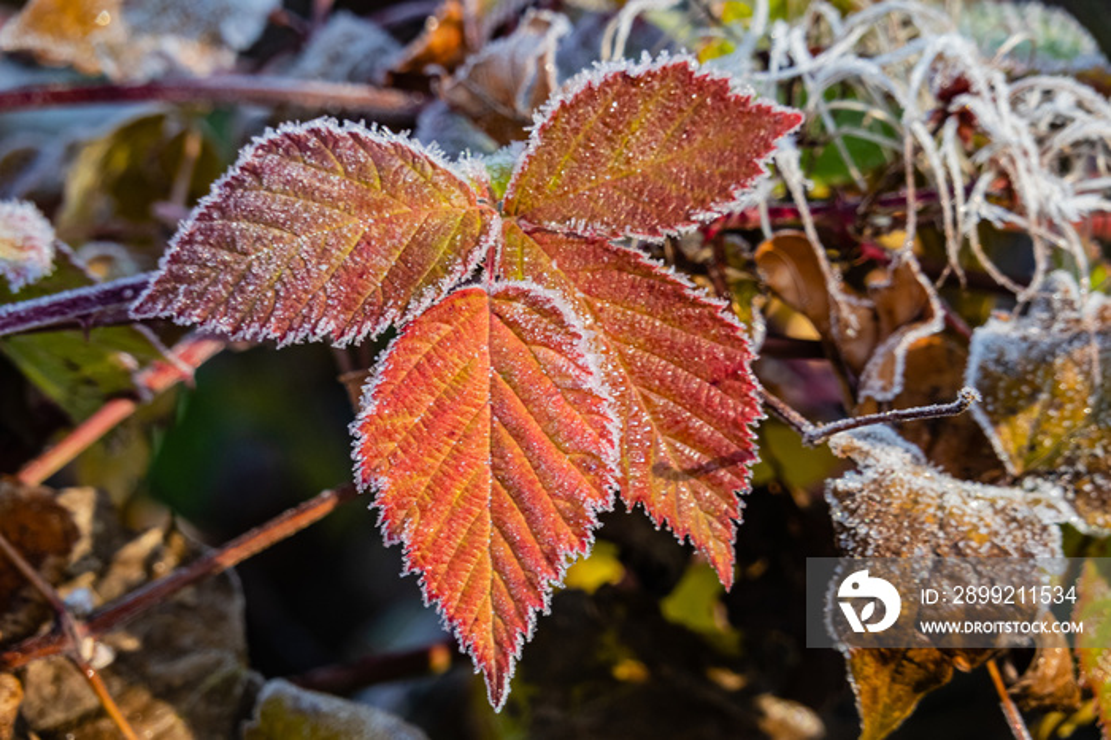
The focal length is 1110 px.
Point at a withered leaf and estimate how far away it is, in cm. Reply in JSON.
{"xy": [508, 78], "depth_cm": 20.3}
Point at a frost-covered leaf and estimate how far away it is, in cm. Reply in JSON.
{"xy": [489, 461], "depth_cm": 14.4}
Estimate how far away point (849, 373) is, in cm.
18.4
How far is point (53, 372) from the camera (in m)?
0.208
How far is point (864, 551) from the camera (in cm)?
16.0
